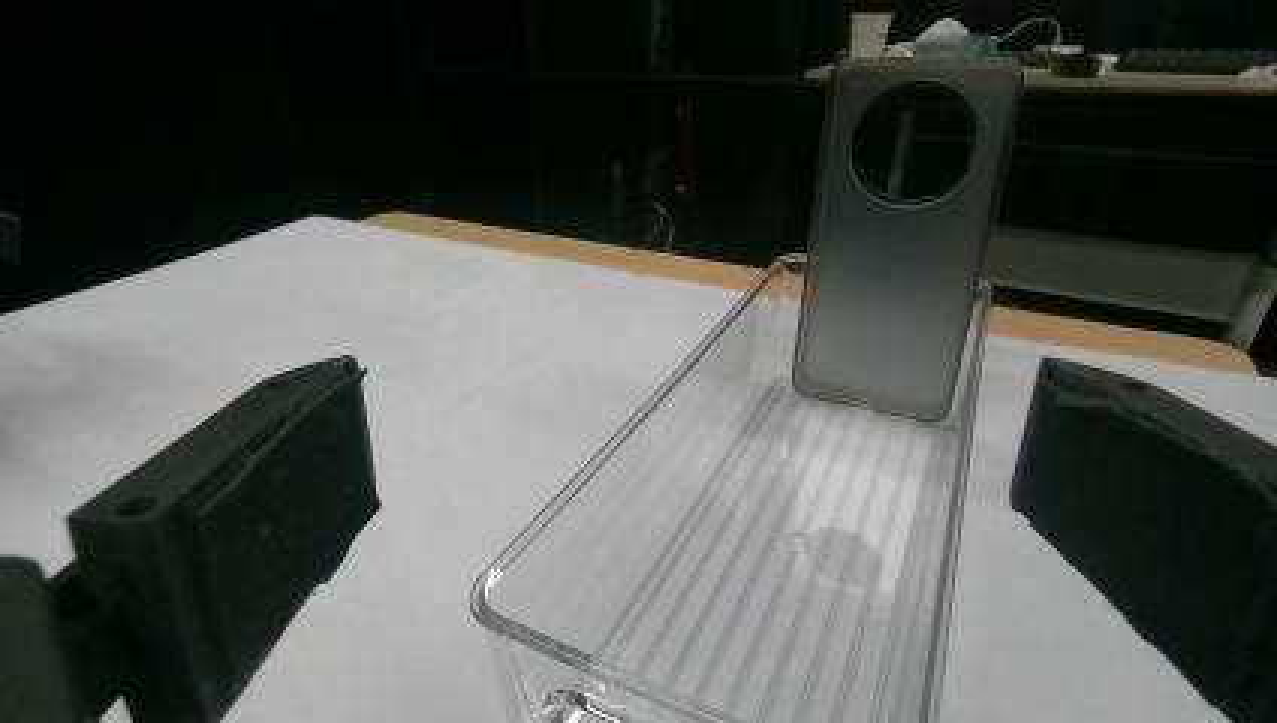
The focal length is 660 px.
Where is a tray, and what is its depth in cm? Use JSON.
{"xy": [721, 588], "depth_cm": 24.3}
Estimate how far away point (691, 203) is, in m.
2.169
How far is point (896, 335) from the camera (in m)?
0.324
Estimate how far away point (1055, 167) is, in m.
1.485
